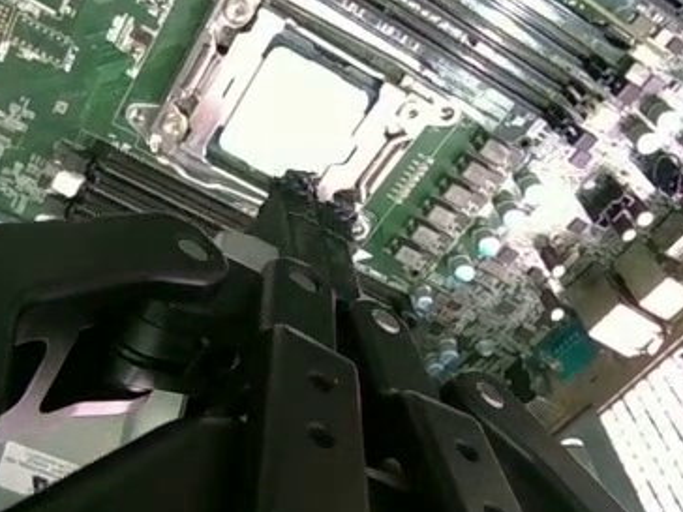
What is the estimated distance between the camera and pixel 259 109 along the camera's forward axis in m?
0.256

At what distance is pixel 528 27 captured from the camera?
0.255 meters

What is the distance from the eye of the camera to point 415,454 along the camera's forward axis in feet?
0.305

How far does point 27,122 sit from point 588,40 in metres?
0.195

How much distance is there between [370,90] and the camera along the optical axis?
0.847ft

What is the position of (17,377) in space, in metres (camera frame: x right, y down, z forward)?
(-0.041, 0.015, 0.090)

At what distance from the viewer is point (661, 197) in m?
0.296

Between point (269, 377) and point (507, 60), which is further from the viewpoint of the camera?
point (507, 60)

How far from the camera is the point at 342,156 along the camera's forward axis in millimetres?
270

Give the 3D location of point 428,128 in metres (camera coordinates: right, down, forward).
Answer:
(0.030, -0.045, 0.273)

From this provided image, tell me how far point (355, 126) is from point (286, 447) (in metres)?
0.198

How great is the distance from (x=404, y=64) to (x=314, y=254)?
5.36 inches

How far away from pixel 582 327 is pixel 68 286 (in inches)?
10.60

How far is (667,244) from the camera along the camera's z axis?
0.296 metres

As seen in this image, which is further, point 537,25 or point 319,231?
point 537,25

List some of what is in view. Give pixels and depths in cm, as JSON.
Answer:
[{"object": "cpu", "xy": [291, 105], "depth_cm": 25.6}]

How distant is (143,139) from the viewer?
266mm
